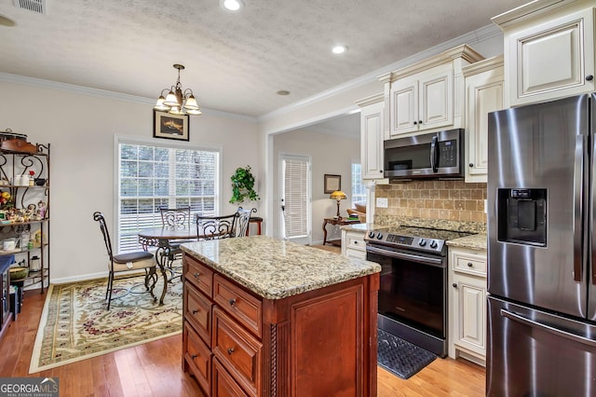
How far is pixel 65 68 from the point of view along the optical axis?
357 cm

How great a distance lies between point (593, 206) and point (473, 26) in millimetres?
1936

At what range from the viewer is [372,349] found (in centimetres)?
149

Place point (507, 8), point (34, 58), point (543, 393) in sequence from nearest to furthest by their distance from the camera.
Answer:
point (543, 393)
point (507, 8)
point (34, 58)

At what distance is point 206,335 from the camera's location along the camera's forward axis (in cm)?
174

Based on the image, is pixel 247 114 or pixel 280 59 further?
pixel 247 114

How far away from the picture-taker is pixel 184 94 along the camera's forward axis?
416cm

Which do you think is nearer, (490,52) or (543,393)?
(543,393)

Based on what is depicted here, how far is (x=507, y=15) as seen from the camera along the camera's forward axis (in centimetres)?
188

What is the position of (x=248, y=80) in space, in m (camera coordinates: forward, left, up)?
(3.96, 0.65, 1.55)

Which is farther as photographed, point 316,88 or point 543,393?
point 316,88

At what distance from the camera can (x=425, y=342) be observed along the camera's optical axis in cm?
246

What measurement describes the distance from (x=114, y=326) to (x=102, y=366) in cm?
72

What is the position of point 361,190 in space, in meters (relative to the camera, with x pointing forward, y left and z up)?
(8.17, -1.73, 0.21)

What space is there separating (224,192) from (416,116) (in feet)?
12.4

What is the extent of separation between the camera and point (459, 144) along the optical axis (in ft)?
8.11

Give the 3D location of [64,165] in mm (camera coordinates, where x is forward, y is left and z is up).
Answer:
(4125, 3192, 452)

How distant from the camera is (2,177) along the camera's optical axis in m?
3.69

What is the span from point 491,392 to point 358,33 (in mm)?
2940

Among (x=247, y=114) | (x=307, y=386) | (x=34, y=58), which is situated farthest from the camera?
(x=247, y=114)

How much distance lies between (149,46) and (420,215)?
326 cm

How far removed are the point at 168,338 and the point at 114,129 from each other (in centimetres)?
331

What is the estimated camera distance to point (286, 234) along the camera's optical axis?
6680 millimetres
